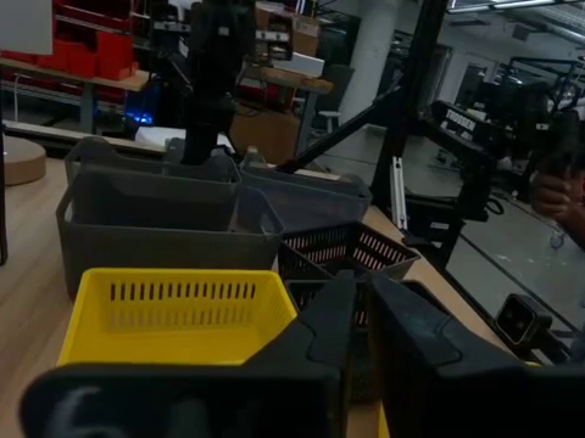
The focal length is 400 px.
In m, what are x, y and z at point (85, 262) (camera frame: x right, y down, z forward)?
(-0.174, 0.037, 0.350)

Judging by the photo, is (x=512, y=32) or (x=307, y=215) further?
(x=512, y=32)

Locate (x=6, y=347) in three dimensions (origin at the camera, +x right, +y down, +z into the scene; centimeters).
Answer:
(-20.8, 9.4, 30.6)

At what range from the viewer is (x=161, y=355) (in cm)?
32.6

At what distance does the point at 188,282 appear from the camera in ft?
1.127

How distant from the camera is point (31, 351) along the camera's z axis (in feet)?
1.008

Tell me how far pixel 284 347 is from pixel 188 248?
1.025 ft

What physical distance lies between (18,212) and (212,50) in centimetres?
30.7

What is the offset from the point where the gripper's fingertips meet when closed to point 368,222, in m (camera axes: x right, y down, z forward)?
(0.122, -0.014, 0.616)

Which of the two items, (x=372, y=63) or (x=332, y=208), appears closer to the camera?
(x=332, y=208)

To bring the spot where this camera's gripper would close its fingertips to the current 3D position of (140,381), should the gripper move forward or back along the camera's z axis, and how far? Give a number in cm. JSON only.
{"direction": "back", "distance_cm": 7.3}

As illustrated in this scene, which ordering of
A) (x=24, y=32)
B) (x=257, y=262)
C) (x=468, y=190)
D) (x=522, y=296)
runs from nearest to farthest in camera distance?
(x=257, y=262) < (x=522, y=296) < (x=24, y=32) < (x=468, y=190)

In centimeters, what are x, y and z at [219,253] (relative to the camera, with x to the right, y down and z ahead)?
(-6.6, 3.2, 37.3)

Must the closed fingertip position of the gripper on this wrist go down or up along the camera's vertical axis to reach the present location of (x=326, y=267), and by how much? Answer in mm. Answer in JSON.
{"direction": "down", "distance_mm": 44}

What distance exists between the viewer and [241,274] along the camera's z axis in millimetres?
353

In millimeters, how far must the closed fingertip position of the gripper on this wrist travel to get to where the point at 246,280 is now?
258

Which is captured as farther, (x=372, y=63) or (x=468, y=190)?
(x=372, y=63)

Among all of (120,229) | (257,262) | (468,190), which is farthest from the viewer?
(468,190)

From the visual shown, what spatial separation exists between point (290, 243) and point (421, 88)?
46.5cm

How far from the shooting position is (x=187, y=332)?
354 millimetres

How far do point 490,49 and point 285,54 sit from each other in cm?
404.1

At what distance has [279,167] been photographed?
2.573 ft

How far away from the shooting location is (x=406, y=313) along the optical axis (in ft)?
0.250

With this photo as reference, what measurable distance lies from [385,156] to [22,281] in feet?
2.039

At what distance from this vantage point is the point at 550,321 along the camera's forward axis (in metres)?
0.407

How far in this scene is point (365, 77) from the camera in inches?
144.86

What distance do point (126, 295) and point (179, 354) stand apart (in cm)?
6.5
